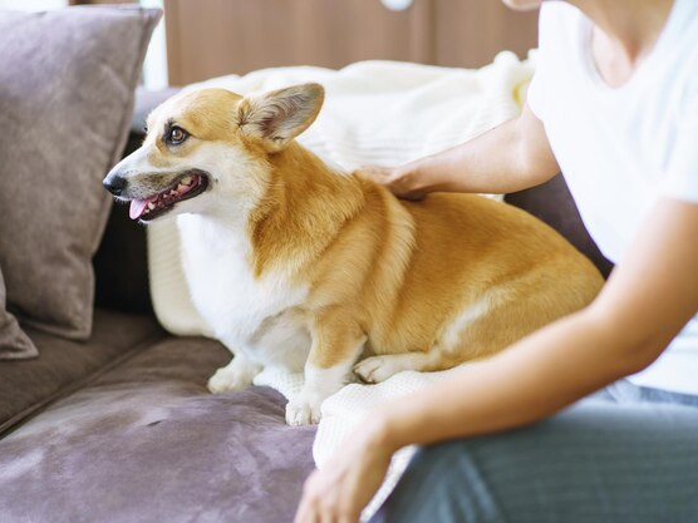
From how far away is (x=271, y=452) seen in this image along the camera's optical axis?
114 centimetres

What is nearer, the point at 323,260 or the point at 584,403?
the point at 584,403

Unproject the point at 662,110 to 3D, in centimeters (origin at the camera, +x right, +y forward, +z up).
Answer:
(28, 79, 14)

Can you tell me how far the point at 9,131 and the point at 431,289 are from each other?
827 mm

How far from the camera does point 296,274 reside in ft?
4.42

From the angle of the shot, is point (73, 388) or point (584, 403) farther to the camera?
point (73, 388)

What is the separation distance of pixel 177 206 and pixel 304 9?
1088mm

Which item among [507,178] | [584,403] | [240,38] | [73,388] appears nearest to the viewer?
[584,403]

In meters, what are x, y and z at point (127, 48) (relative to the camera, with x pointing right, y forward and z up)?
(-0.43, 1.68, 0.41)

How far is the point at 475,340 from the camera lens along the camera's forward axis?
55.8 inches

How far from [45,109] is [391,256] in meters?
0.71

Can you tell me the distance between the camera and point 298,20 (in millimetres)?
2248

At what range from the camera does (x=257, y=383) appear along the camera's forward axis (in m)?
1.49

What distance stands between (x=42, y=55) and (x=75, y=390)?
2.05 ft

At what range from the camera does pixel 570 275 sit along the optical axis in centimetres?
143

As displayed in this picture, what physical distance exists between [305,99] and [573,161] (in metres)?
0.50

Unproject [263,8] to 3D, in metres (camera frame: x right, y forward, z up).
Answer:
(-0.22, 2.26, 0.65)

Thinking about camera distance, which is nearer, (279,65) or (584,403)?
(584,403)

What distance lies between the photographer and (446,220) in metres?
1.47

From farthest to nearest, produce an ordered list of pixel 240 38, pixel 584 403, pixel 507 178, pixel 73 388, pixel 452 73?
pixel 240 38, pixel 452 73, pixel 73 388, pixel 507 178, pixel 584 403

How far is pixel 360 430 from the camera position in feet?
2.41

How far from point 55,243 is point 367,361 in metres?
0.62

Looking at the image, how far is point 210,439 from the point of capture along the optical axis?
1.18 meters
